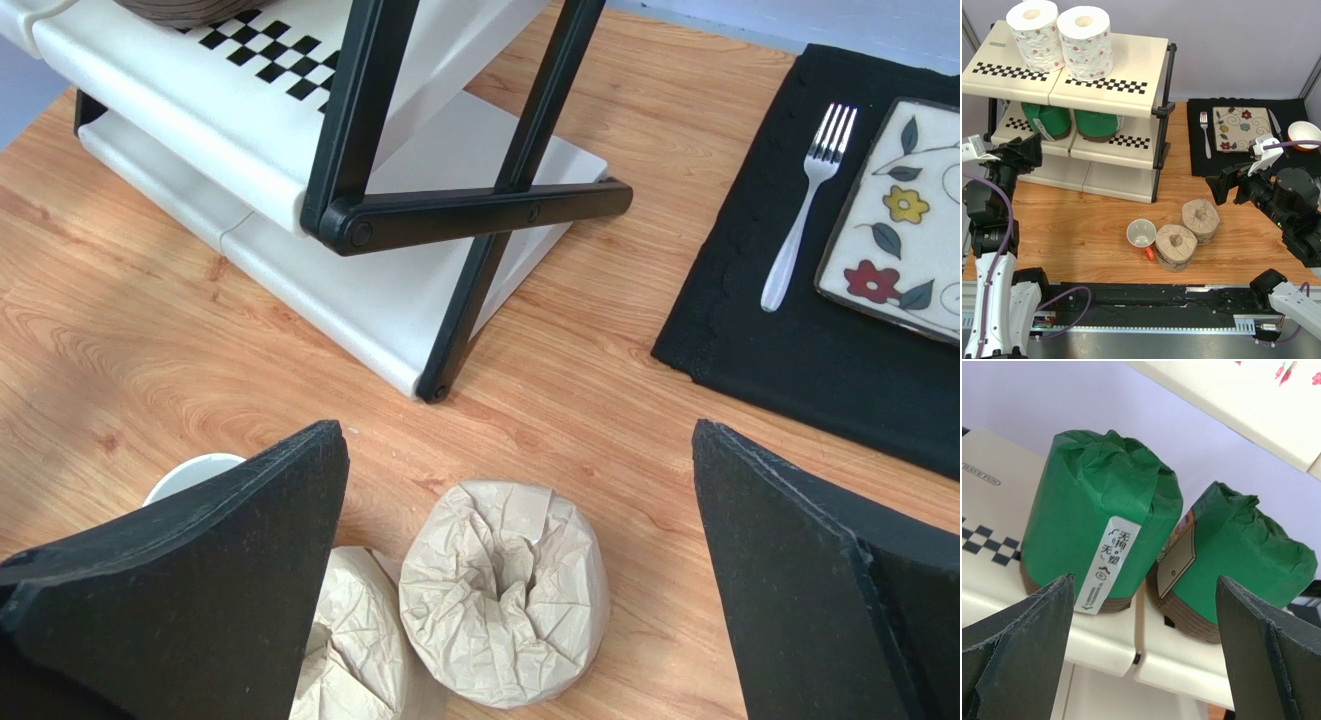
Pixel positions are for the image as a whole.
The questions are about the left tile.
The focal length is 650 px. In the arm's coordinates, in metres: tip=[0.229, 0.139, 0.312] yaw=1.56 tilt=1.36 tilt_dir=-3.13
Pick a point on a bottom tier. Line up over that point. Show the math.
Bottom tier: at (384, 285)
Spot straight below the gripper: (558, 565)
Error right in the image ≈ -0.133 m
Error up in the image ≈ 0.228 m
Image right, in the arm's axes = (cos(yaw), sin(yaw)) = (cos(1.56), sin(1.56)) = (0.011, 1.000)
Image up, in the arm's axes = (-sin(yaw), cos(yaw)) = (-1.000, 0.011)
Move = error right × image right + error up × image up = -0.133 × (0.011, 1.000) + 0.228 × (-1.000, 0.011) = (-0.229, -0.130) m
New position = tip + move = (0.229, 0.139) + (-0.229, -0.130) = (0.000, 0.009) m
Distance to move = √((-0.229)² + (-0.130)²) = 0.263 m
Lined up already (within 0.02 m)? 0.263 ≥ 0.02, so no
